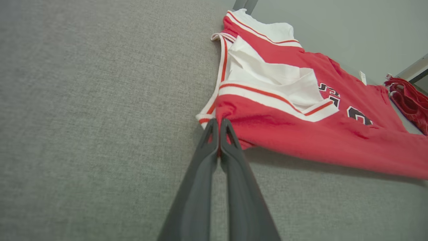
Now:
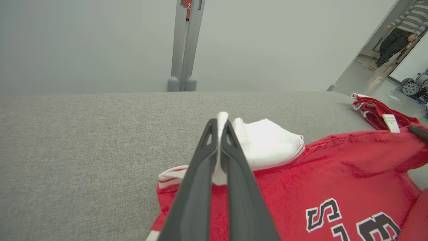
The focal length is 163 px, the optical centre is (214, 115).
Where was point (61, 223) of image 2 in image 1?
[173, 14]
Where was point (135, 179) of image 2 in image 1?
[212, 21]
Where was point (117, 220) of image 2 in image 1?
[201, 27]
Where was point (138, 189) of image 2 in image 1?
[214, 25]
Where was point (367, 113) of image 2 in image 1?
[394, 92]
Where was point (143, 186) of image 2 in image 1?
[217, 25]
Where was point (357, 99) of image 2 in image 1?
[390, 79]
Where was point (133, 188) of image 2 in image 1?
[211, 23]
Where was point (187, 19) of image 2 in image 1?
out of view
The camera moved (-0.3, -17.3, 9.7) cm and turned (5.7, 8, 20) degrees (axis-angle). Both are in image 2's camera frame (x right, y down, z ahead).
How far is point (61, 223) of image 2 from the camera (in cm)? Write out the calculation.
Match in image 1: (173, 14)
Lens distortion: too large to triangulate
Depth ≈ 12.3 cm
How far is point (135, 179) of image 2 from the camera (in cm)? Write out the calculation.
Match in image 1: (212, 21)
Lens distortion: small
Without the rotation = (212, 21) rotated by (-5.7, -8, -20) degrees = (161, 49)
Shift in y = 49 - 179 = -130 px
Pixels from centre = 49 - 115 = -66 px
Depth = (focal length * move down - pixels from centre * move ahead) / shift = (163 * (-17.3) - (-66) * 9.7) / (-130) = (-2819.9 - (-640.2)) / (-130) = -2179.7 / (-130) = 16.8 cm
